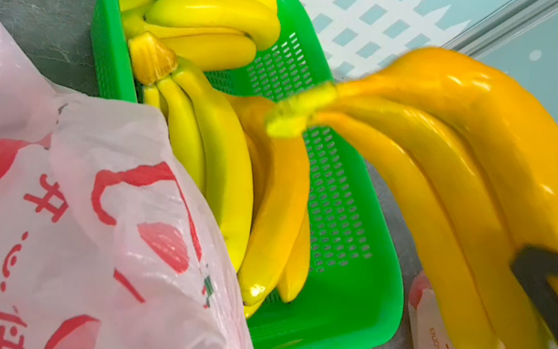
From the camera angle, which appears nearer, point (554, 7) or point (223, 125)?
point (223, 125)

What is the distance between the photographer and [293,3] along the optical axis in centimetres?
50.4

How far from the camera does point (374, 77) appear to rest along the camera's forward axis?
10.64 inches

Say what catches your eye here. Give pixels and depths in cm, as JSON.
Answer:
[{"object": "basket", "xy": [367, 297], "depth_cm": 42.1}]

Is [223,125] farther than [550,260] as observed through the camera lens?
Yes

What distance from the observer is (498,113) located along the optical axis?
0.25m

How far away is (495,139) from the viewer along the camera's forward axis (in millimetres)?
257

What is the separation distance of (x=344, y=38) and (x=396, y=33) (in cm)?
8.5

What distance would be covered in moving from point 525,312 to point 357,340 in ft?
0.38

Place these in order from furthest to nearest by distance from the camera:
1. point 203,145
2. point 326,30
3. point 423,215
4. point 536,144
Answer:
1. point 326,30
2. point 203,145
3. point 423,215
4. point 536,144

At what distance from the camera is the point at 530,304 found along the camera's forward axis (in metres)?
0.28

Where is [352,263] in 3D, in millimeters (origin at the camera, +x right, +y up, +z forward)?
(64, -81, 444)

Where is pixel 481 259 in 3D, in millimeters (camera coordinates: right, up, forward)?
(110, -46, 285)

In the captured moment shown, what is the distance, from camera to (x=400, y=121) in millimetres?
273

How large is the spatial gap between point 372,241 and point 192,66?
0.23 metres

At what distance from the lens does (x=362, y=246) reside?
44.2 centimetres

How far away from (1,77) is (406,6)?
62.6 centimetres

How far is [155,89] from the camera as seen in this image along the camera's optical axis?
1.063 feet
